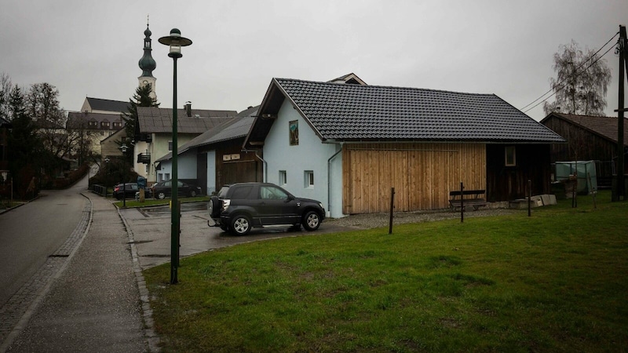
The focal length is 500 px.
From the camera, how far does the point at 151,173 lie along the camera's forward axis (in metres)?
59.0

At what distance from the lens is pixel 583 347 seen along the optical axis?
4.75m

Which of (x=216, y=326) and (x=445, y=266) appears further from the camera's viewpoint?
(x=445, y=266)

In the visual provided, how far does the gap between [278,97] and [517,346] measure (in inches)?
773

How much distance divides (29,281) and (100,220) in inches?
587

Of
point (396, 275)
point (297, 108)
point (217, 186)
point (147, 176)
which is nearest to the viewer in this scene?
point (396, 275)

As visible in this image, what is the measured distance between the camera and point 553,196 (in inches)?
921

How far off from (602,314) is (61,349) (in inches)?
237

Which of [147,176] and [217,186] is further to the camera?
[147,176]

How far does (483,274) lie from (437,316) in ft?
7.04

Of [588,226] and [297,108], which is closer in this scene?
[588,226]

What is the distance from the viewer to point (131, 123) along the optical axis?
7562 centimetres

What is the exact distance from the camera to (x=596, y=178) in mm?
34906

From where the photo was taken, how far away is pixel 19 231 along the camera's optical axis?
1891 centimetres

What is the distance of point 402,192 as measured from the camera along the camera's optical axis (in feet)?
66.1

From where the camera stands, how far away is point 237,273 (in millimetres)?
8812

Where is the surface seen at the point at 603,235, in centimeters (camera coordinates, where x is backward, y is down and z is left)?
(-1071, 128, -622)

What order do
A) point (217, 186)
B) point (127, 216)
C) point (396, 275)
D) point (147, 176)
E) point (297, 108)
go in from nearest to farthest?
point (396, 275), point (297, 108), point (127, 216), point (217, 186), point (147, 176)

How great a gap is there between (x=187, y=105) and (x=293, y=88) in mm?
42032

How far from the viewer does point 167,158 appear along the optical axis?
49031 millimetres

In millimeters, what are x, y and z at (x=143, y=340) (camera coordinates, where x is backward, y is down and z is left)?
(-5719, 1880, 1961)

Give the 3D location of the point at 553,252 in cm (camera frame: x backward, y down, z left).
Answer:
(-900, 138, -434)

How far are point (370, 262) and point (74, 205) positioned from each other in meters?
32.8
